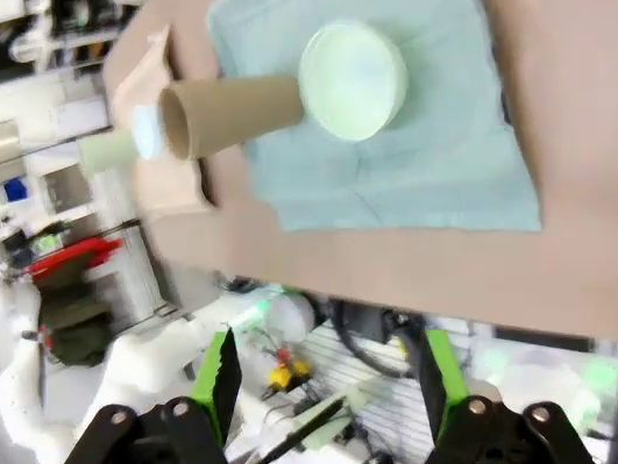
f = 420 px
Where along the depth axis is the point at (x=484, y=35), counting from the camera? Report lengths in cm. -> approx. 32 cm
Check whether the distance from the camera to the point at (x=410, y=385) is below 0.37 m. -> no
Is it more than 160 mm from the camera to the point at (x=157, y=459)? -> no
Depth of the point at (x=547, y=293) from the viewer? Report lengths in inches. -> approx. 14 in
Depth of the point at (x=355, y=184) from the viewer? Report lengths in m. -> approx. 0.51 m
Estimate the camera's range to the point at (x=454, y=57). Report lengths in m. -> approx. 0.35 m
